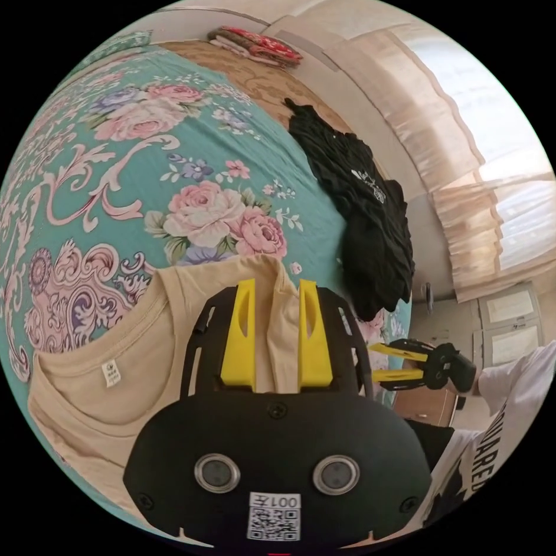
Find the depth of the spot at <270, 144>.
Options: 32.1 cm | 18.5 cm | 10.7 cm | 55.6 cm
32.1 cm
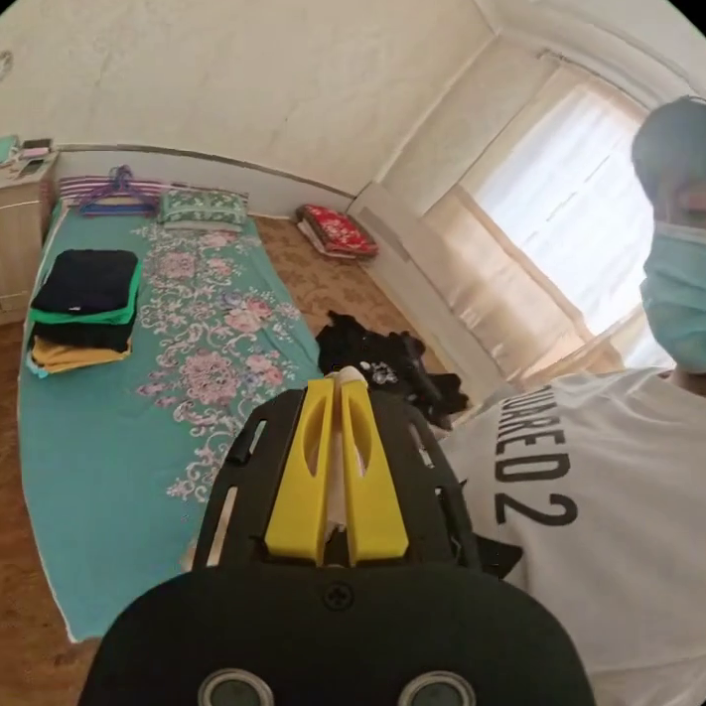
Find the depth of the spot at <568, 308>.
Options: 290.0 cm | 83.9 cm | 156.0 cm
156.0 cm
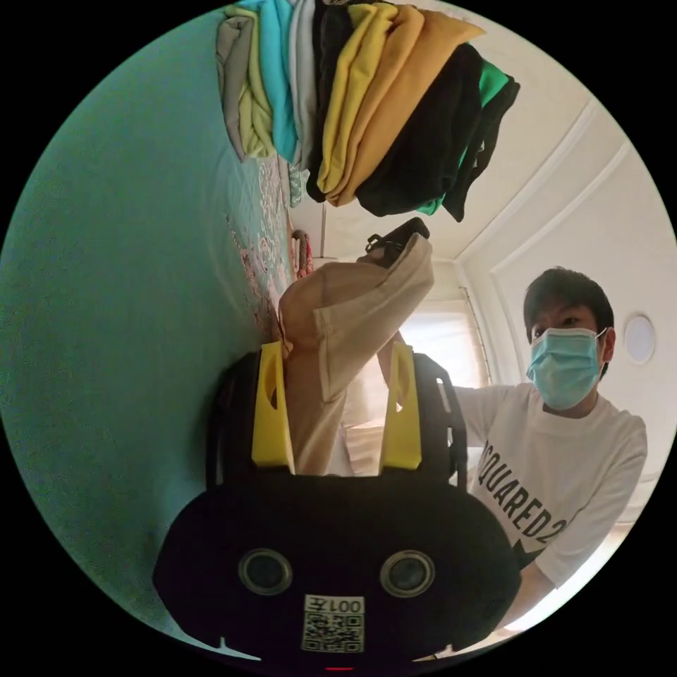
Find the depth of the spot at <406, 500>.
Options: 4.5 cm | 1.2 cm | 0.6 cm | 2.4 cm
4.5 cm
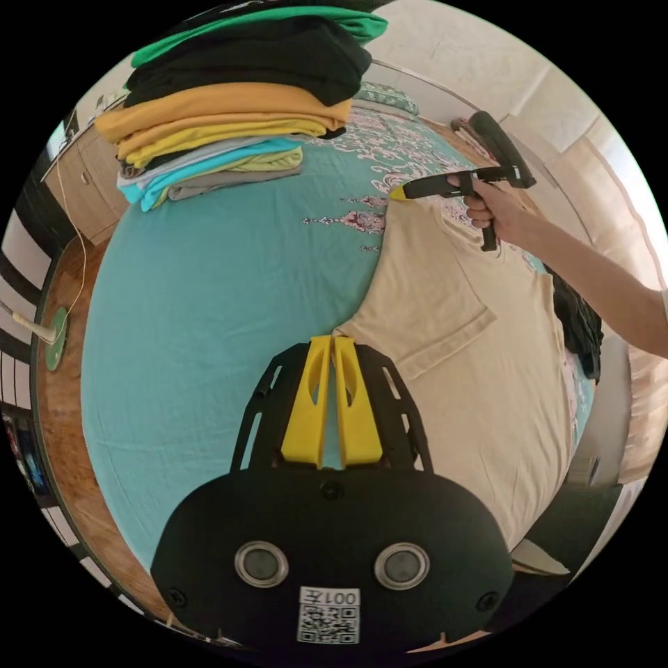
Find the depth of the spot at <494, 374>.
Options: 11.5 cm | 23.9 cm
23.9 cm
